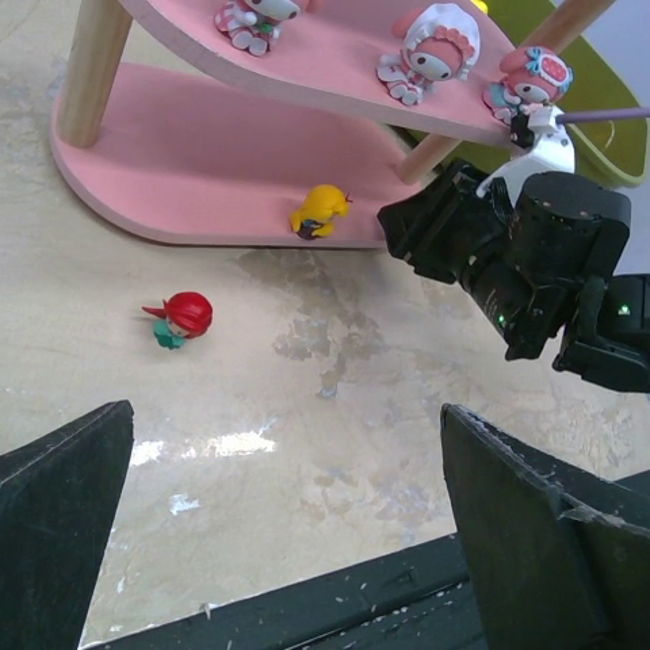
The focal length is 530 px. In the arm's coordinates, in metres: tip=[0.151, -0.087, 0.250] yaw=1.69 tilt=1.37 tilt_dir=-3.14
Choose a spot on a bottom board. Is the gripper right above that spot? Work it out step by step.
Bottom board: pixel (198, 161)
Where the gripper would land: (108, 529)
Offset right in the picture ≈ 0.017 m
Offset up in the picture ≈ 0.298 m
Picture right, in the arm's axes = (cos(yaw), sin(yaw)) = (cos(1.69), sin(1.69)) = (-0.119, 0.993)
Picture up, in the arm's axes = (-sin(yaw), cos(yaw)) = (-0.993, -0.119)
Move = offset right * picture right + offset up * picture up = 0.017 * (-0.119, 0.993) + 0.298 * (-0.993, -0.119) = (-0.298, -0.019) m
New position = tip + move = (0.151, -0.087) + (-0.298, -0.019) = (-0.147, -0.106) m
Distance to move = sqrt((-0.298)^2 + (-0.019)^2) = 0.299 m
Lined up (within 0.02 m)? 0.299 >= 0.02, so no
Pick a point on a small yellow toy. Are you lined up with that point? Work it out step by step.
Small yellow toy: pixel (324, 203)
Where the gripper would land: (108, 529)
Offset right in the picture ≈ 0.116 m
Offset up in the picture ≈ 0.259 m
Picture right, in the arm's axes = (cos(yaw), sin(yaw)) = (cos(1.69), sin(1.69)) = (-0.119, 0.993)
Picture up, in the arm's axes = (-sin(yaw), cos(yaw)) = (-0.993, -0.119)
Move = offset right * picture right + offset up * picture up = 0.116 * (-0.119, 0.993) + 0.259 * (-0.993, -0.119) = (-0.271, 0.084) m
New position = tip + move = (0.151, -0.087) + (-0.271, 0.084) = (-0.120, -0.003) m
Distance to move = sqrt((-0.271)^2 + 0.084^2) = 0.284 m
Lined up (within 0.02 m)? 0.284 >= 0.02, so no
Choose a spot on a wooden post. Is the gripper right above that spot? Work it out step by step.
Wooden post: pixel (104, 23)
Where the gripper would land: (108, 529)
Offset right in the picture ≈ -0.078 m
Offset up in the picture ≈ 0.261 m
Picture right, in the arm's axes = (cos(yaw), sin(yaw)) = (cos(1.69), sin(1.69)) = (-0.119, 0.993)
Picture up, in the arm's axes = (-sin(yaw), cos(yaw)) = (-0.993, -0.119)
Move = offset right * picture right + offset up * picture up = -0.078 * (-0.119, 0.993) + 0.261 * (-0.993, -0.119) = (-0.250, -0.109) m
New position = tip + move = (0.151, -0.087) + (-0.250, -0.109) = (-0.099, -0.196) m
Distance to move = sqrt((-0.250)^2 + (-0.109)^2) = 0.273 m
Lined up (within 0.02 m)? 0.273 >= 0.02, so no
